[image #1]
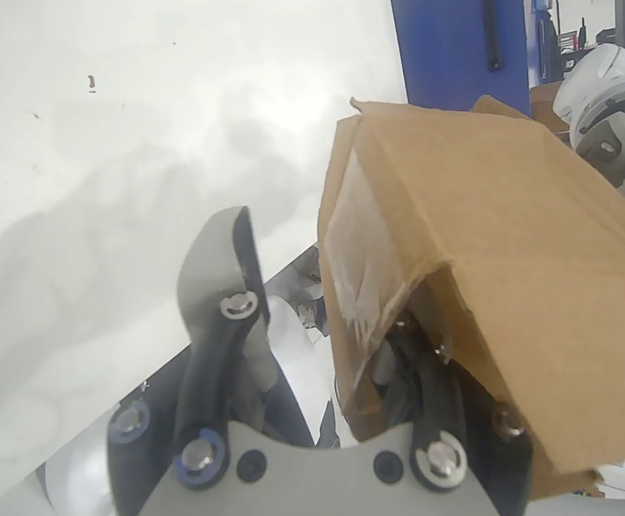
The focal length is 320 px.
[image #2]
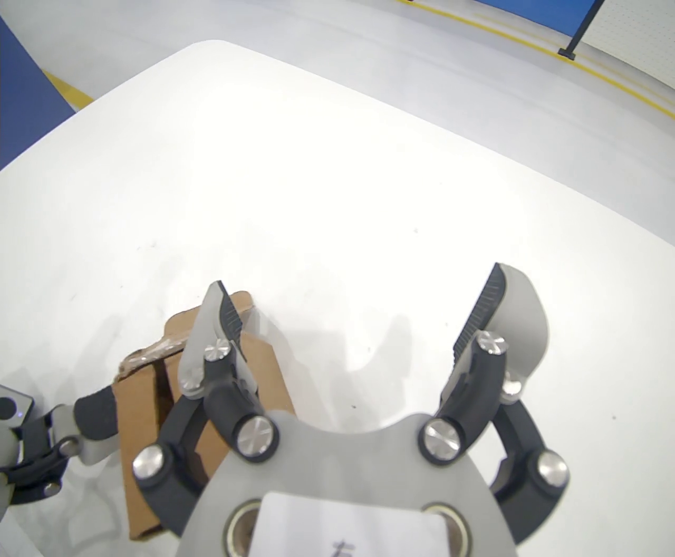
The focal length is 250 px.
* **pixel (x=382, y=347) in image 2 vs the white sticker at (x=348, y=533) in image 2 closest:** The white sticker at (x=348, y=533) in image 2
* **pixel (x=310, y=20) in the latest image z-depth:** 1.972 m
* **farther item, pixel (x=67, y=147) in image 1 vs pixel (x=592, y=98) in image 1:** Pixel (x=592, y=98) in image 1
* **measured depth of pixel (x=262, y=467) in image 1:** 0.062 m
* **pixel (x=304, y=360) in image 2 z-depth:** 0.221 m
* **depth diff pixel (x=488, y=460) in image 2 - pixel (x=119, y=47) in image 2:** -1.516 m
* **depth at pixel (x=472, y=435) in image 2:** 0.063 m
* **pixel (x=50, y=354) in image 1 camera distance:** 0.209 m
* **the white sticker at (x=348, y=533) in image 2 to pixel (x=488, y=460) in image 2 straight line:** 0.218 m
